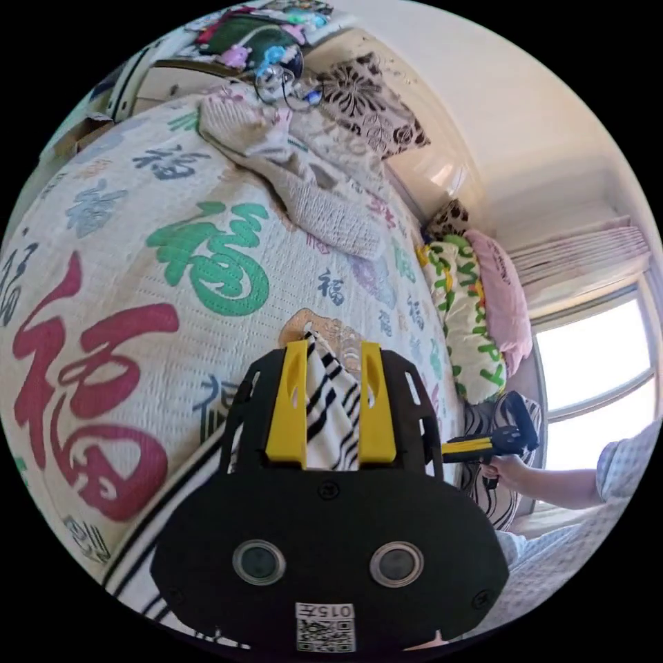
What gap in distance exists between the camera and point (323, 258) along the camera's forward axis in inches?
11.72

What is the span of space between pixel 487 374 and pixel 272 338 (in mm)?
917

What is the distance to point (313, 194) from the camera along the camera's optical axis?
0.238 metres

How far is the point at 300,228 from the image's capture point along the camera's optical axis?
274mm

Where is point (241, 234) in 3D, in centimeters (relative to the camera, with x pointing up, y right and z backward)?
(12.0, -10.8, -19.2)

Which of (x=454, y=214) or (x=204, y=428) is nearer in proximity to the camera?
(x=204, y=428)

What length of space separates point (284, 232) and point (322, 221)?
6.4 cm

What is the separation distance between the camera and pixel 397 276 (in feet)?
1.642

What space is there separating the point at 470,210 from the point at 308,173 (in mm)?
1497

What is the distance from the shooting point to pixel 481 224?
1.106 metres

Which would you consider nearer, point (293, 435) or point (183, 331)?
point (293, 435)

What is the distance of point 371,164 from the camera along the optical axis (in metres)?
0.527

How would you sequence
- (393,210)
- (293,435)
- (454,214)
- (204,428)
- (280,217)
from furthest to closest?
(454,214) → (393,210) → (280,217) → (204,428) → (293,435)

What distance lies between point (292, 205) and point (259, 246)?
92mm

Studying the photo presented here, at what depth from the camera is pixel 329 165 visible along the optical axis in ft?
1.382

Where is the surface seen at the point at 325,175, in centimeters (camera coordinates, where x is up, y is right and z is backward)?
(41.1, -2.2, -38.7)

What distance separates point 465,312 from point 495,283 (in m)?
0.292

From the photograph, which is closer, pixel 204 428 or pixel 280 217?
pixel 204 428

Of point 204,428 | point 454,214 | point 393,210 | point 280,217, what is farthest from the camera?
point 454,214

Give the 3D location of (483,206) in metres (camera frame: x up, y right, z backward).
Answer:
(1.001, 1.137, -0.995)

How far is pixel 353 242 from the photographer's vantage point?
316mm

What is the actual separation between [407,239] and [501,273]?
0.605 m

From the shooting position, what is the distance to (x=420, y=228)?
3.321 feet
